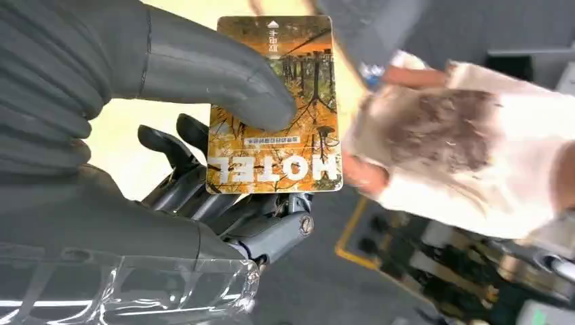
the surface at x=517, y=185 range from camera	64.4 cm
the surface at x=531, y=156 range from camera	62.9 cm
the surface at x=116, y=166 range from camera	36.6 cm
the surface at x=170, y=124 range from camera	39.6 cm
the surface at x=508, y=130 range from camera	65.0 cm
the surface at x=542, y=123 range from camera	62.5 cm
